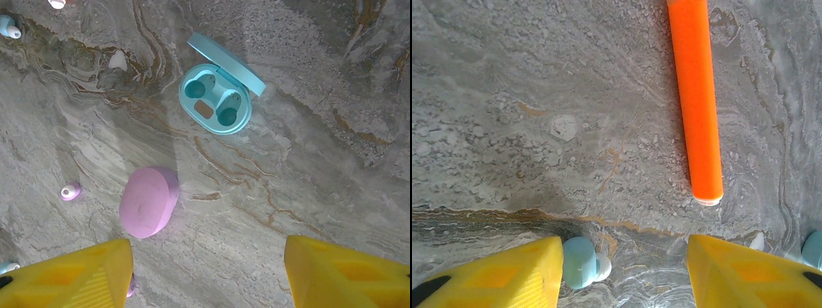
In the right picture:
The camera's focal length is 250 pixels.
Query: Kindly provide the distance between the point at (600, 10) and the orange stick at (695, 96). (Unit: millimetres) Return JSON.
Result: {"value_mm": 53}
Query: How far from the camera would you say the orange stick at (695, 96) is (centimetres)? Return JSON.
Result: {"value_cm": 11.2}
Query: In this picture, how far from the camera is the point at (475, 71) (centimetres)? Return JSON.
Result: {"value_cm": 7.9}
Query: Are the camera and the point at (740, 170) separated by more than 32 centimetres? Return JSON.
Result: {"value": false}
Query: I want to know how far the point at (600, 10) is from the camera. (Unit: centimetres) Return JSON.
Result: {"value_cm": 9.3}
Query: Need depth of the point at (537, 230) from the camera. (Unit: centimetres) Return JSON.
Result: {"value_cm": 10.2}
